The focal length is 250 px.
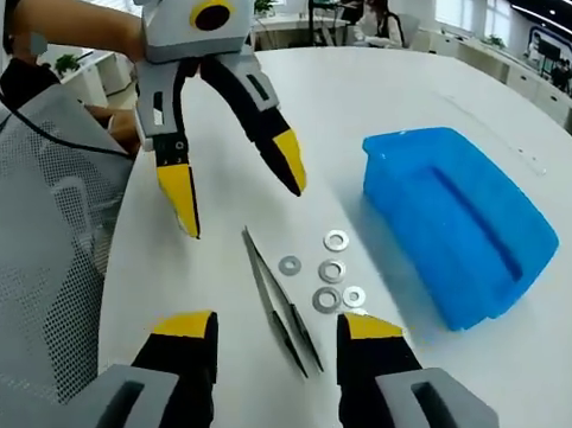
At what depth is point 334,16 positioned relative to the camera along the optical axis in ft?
5.447

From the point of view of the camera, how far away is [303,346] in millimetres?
139

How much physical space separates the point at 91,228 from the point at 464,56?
341.3cm

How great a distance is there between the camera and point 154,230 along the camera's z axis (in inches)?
8.03

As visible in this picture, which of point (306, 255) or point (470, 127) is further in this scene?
point (470, 127)

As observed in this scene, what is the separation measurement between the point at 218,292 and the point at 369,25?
2.458m

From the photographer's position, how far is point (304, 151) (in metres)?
0.277

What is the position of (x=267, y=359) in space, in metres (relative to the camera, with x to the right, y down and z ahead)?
(-0.011, 0.089, 0.134)

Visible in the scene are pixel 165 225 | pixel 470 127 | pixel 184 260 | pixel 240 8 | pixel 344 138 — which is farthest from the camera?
pixel 470 127

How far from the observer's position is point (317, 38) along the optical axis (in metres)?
1.908

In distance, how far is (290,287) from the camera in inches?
6.60

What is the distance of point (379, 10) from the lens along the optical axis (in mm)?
1497

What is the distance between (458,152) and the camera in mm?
209

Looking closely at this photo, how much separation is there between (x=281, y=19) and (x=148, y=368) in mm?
2630

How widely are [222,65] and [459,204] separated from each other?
249mm

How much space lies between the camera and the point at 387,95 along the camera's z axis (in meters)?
0.397

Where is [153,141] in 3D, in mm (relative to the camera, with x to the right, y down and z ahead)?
(-83, -45, 137)

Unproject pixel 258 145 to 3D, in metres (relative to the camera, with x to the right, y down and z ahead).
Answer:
(-0.021, -0.053, 0.187)

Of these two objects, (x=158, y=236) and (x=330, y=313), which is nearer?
(x=330, y=313)

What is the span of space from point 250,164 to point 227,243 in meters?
0.104

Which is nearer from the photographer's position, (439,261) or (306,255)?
(439,261)

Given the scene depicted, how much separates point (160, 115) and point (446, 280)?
213 millimetres

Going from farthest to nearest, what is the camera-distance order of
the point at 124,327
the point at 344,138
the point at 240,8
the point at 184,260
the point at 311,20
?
the point at 311,20 > the point at 344,138 > the point at 184,260 > the point at 124,327 > the point at 240,8
